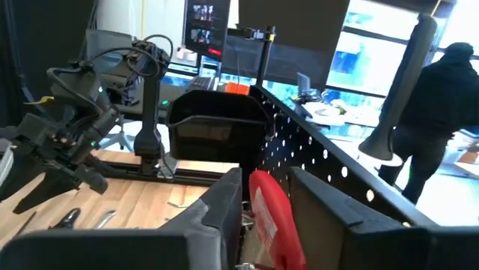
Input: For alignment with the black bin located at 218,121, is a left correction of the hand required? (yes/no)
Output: yes
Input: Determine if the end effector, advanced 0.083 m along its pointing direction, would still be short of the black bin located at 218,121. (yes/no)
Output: yes
